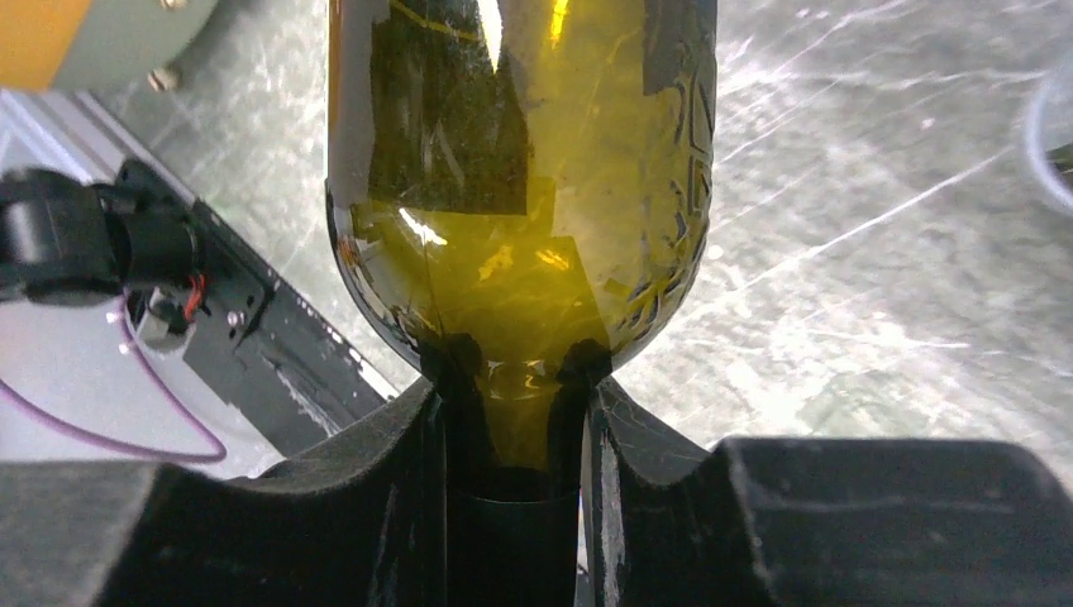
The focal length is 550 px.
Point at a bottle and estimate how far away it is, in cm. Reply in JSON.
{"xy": [519, 108], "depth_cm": 8.4}
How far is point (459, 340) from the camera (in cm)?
9.9
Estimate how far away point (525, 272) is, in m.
0.09
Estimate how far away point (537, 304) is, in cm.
9.3
